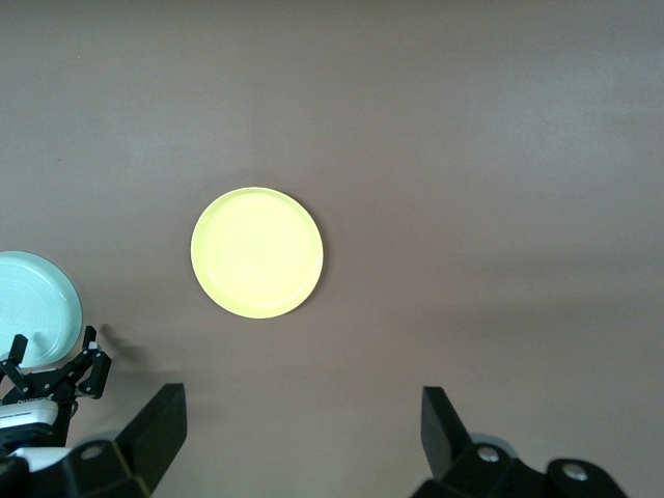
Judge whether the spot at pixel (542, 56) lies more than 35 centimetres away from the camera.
yes
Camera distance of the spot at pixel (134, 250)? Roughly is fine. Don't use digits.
fifty-eight centimetres
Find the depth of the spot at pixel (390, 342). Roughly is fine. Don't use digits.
fifty-eight centimetres
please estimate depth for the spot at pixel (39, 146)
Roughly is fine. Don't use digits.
fifty-six centimetres
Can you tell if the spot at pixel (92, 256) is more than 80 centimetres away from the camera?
no
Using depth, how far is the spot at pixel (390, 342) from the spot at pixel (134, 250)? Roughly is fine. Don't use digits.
thirty-nine centimetres
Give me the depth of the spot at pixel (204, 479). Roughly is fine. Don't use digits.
sixty-three centimetres
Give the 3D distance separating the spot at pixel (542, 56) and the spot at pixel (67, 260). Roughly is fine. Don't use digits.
seventy-two centimetres
